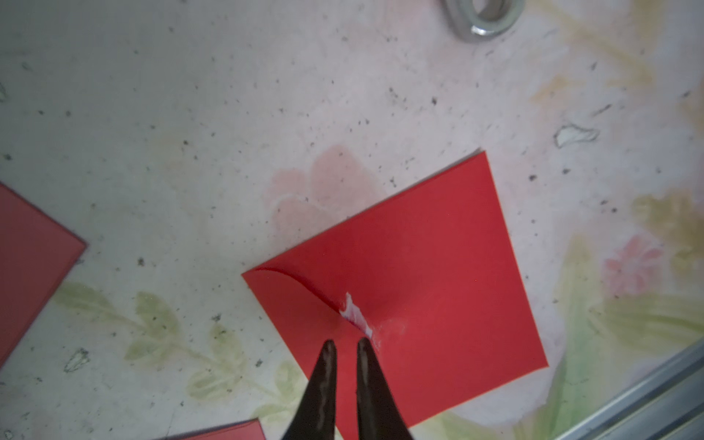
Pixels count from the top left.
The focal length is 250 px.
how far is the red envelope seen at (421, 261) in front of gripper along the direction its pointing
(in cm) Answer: 2.5 cm.
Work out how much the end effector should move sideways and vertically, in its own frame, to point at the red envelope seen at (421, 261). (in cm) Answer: Right 3.3 cm; up 2.2 cm.
